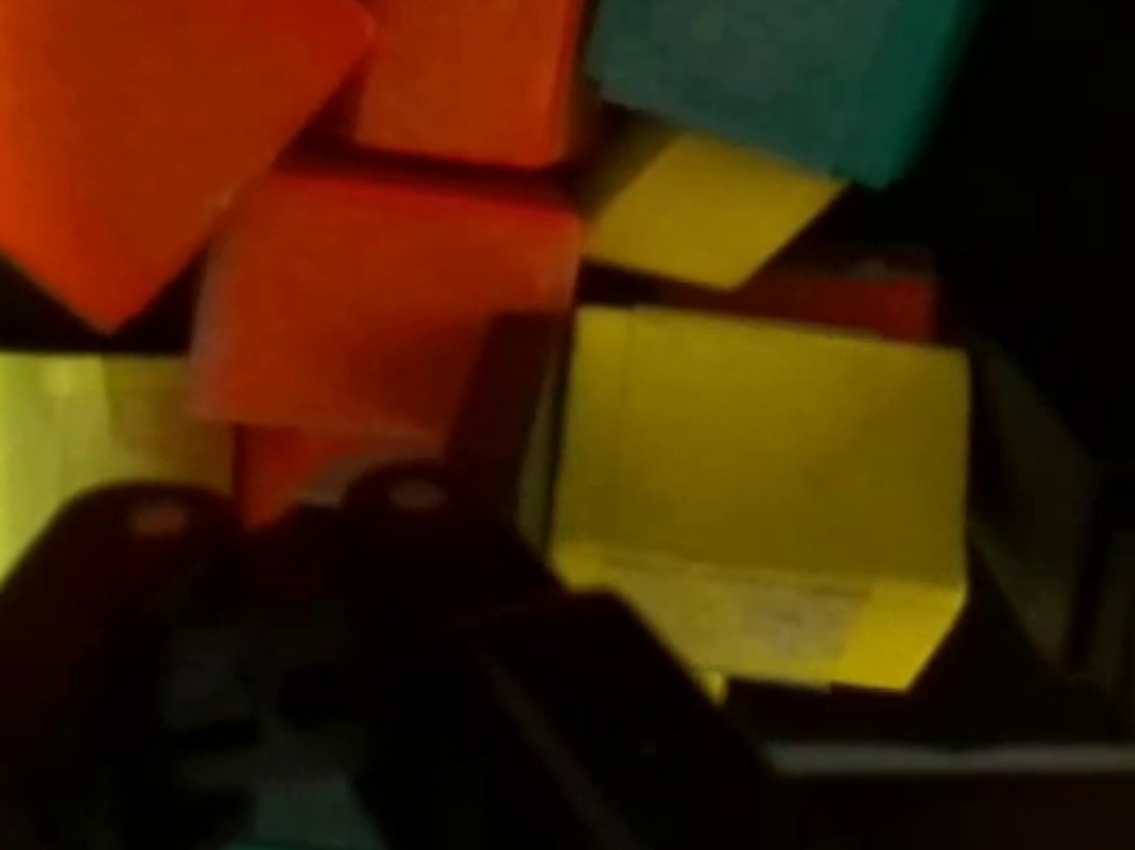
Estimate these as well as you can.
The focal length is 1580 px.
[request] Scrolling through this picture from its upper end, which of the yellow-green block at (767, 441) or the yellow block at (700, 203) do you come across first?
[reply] The yellow block.
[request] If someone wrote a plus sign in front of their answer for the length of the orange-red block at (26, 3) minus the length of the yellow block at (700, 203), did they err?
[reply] No.
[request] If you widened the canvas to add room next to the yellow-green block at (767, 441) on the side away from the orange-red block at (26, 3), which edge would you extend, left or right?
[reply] Right.
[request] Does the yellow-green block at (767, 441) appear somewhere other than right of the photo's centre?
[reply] No.
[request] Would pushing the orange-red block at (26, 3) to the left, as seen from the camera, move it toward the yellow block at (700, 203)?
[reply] No.
